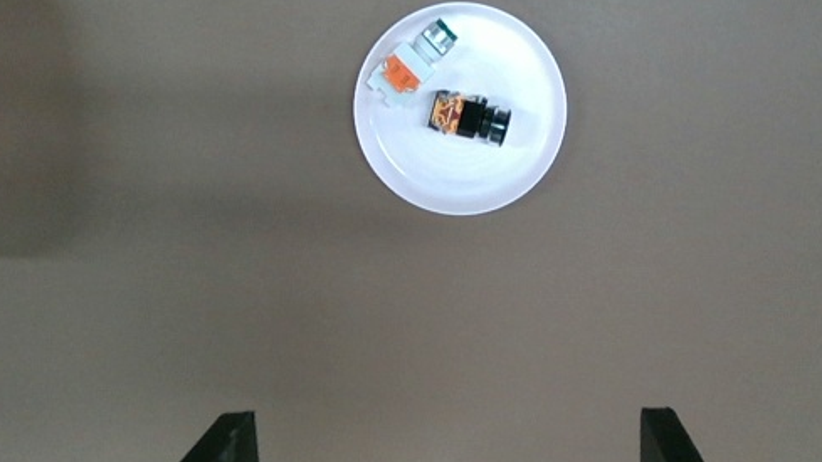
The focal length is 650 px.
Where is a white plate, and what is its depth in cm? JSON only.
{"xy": [454, 183], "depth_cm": 58.9}
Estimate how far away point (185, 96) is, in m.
0.569
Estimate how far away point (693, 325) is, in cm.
62.9
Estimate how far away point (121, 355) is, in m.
0.616
